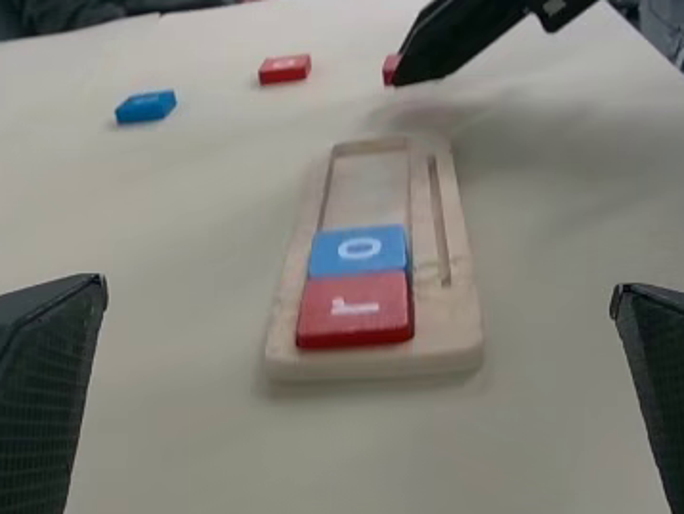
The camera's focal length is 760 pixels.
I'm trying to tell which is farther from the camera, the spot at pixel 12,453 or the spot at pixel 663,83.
I think the spot at pixel 663,83.
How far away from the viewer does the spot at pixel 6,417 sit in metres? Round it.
Approximately 0.07 m.
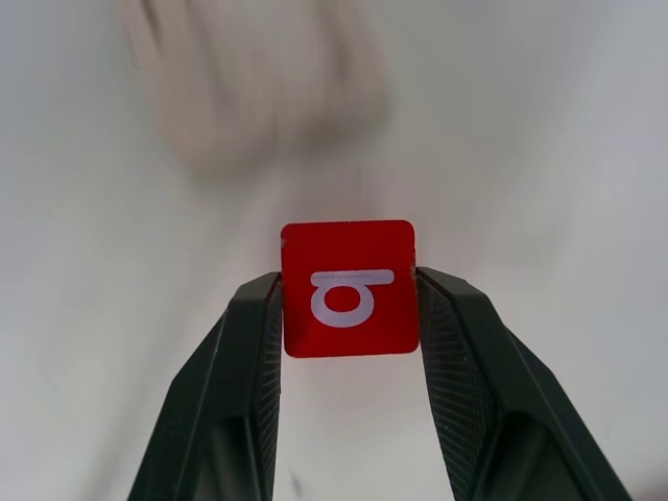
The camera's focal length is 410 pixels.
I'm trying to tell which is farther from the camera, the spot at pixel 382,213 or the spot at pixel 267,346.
I think the spot at pixel 382,213.
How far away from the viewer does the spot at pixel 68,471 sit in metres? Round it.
Approximately 0.13 m.
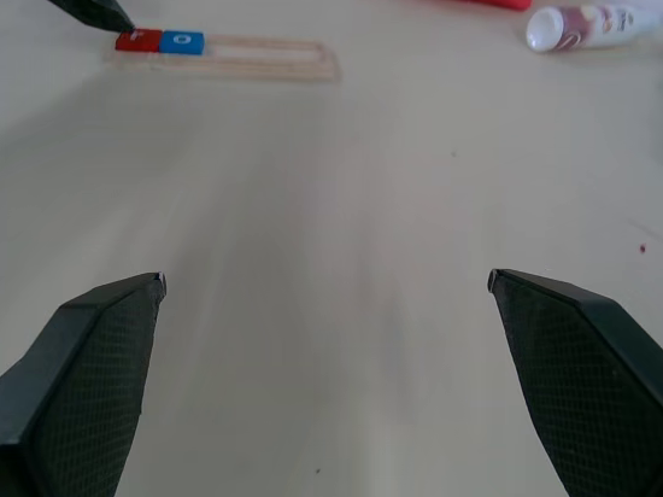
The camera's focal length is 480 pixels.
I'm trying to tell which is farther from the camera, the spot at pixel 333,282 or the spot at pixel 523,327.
I think the spot at pixel 333,282.
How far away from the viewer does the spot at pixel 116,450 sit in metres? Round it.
Approximately 0.07 m.
